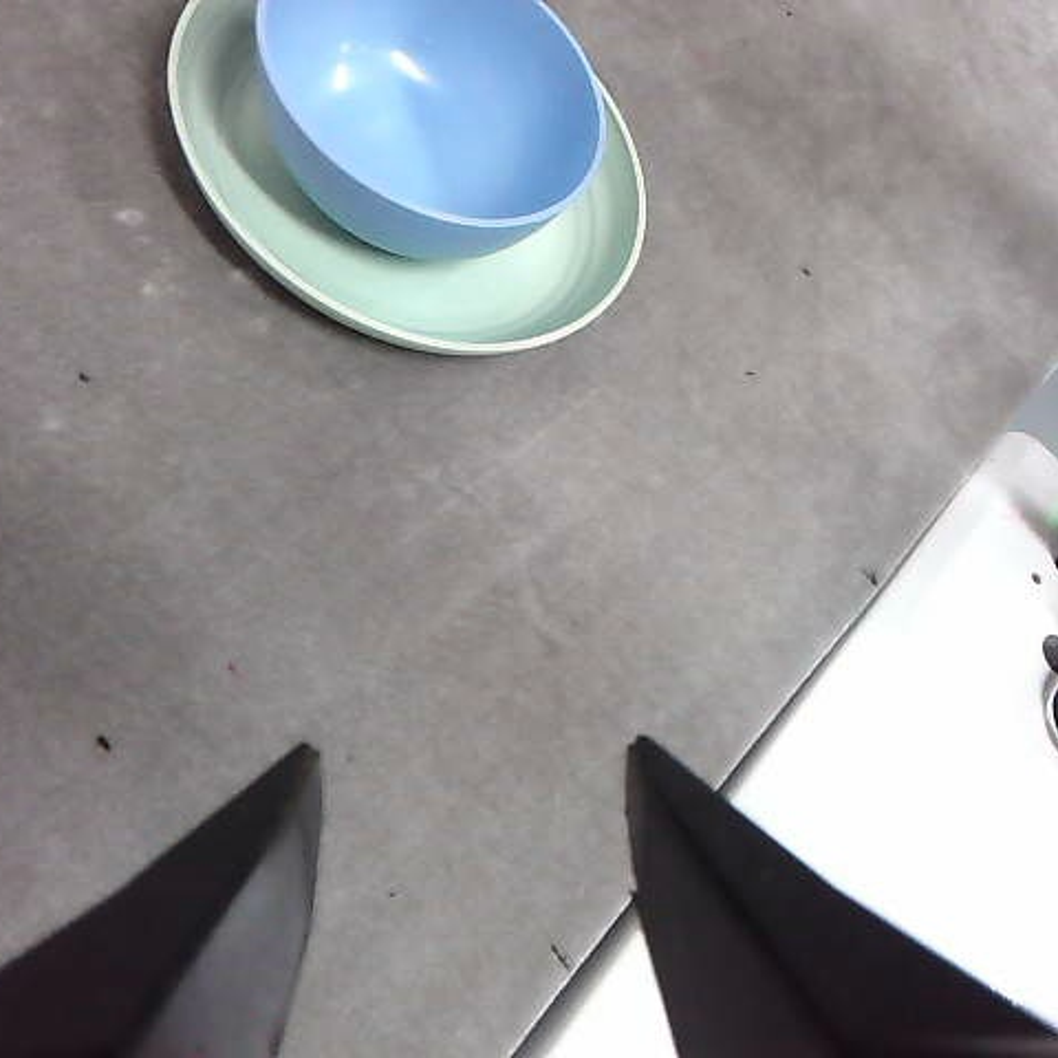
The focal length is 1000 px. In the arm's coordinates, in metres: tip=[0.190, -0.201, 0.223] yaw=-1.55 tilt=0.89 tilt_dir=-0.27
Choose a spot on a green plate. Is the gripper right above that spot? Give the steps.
Green plate: at (516, 298)
Going straight down, the gripper lands at: (249, 938)
Error right in the image: about 0.083 m
Error up in the image: about 0.249 m
Image right, in the arm's axes = (cos(yaw), sin(yaw)) = (cos(-1.55), sin(-1.55)) = (0.021, -1.000)
Image up, in the arm's axes = (-sin(yaw), cos(yaw)) = (1.000, 0.021)
Move = error right * image right + error up * image up = 0.083 * (0.021, -1.000) + 0.249 * (1.000, 0.021) = (0.251, -0.078) m
New position = tip + move = (0.190, -0.201) + (0.251, -0.078) = (0.441, -0.279) m
Distance to move = sqrt(0.251^2 + (-0.078)^2) = 0.263 m
Lined up (within 0.02 m)? 0.263 >= 0.02, so no
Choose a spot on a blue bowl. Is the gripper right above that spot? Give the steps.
Blue bowl: at (439, 122)
Going straight down, the gripper lands at: (249, 938)
Error right in the image: about 0.045 m
Error up in the image: about 0.325 m
Image right, in the arm's axes = (cos(yaw), sin(yaw)) = (cos(-1.55), sin(-1.55)) = (0.021, -1.000)
Image up, in the arm's axes = (-sin(yaw), cos(yaw)) = (1.000, 0.021)
Move = error right * image right + error up * image up = 0.045 * (0.021, -1.000) + 0.325 * (1.000, 0.021) = (0.326, -0.038) m
New position = tip + move = (0.190, -0.201) + (0.326, -0.038) = (0.516, -0.239) m
Distance to move = sqrt(0.326^2 + (-0.038)^2) = 0.328 m
Lined up (within 0.02 m)? 0.328 >= 0.02, so no
